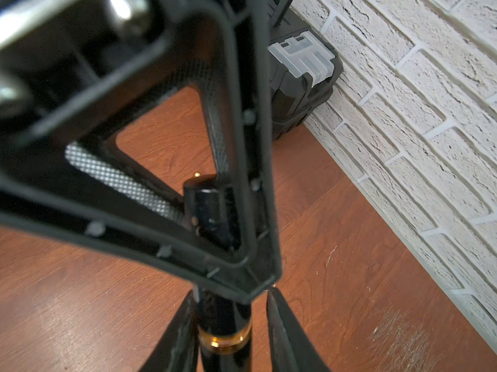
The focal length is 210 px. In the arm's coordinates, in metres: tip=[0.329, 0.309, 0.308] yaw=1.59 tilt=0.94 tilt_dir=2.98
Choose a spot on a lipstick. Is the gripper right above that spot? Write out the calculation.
Lipstick: pixel (224, 338)
Where the gripper would land: (239, 302)
Offset right in the picture ≈ -0.010 m
Offset up in the picture ≈ -0.010 m
Picture right, in the arm's axes = (cos(yaw), sin(yaw)) = (cos(1.59), sin(1.59)) = (-0.019, 1.000)
Picture up, in the arm's axes = (-sin(yaw), cos(yaw)) = (-1.000, -0.019)
Move = offset right · picture right + offset up · picture up = -0.010 · (-0.019, 1.000) + (-0.010) · (-1.000, -0.019) = (0.010, -0.010) m
Goal = tip + move = (0.329, 0.309) + (0.010, -0.010) = (0.339, 0.299) m
Length of the move = √(0.010² + (-0.010)²) = 0.014 m
Lined up (within 0.02 m)? 0.014 < 0.02, so yes
